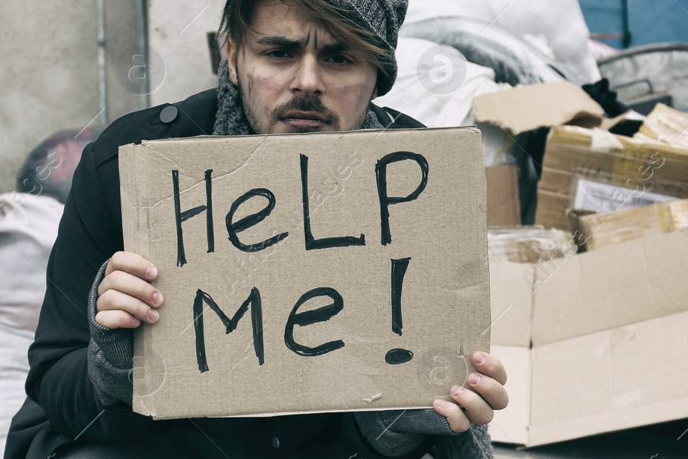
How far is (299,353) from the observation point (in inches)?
44.9

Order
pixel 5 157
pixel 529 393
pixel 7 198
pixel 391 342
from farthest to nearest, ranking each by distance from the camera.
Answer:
pixel 5 157 → pixel 7 198 → pixel 529 393 → pixel 391 342

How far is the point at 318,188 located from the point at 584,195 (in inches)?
69.2

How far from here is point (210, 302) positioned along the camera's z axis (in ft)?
3.69

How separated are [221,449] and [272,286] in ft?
1.33

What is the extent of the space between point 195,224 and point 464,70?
208cm

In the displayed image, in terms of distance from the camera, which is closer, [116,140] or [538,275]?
[116,140]

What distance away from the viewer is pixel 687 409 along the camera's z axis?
189cm

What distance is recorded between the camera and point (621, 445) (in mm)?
2050

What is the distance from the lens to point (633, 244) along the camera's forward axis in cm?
227

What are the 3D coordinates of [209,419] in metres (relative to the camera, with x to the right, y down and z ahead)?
(-0.21, 0.30, 1.42)

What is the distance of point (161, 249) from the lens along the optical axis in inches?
43.9

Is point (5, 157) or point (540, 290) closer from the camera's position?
point (540, 290)

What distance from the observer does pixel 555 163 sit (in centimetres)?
277

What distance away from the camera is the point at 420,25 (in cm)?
331

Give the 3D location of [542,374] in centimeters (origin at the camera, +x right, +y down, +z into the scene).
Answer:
(46, 34, 213)

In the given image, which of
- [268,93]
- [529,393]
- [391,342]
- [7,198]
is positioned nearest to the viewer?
[391,342]

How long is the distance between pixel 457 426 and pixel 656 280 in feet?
3.98

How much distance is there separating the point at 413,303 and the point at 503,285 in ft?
4.04

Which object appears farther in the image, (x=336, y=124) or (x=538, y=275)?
(x=538, y=275)

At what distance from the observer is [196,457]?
1425 mm

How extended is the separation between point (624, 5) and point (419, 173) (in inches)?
188

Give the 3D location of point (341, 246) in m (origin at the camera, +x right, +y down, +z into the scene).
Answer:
(0.00, 0.02, 1.14)
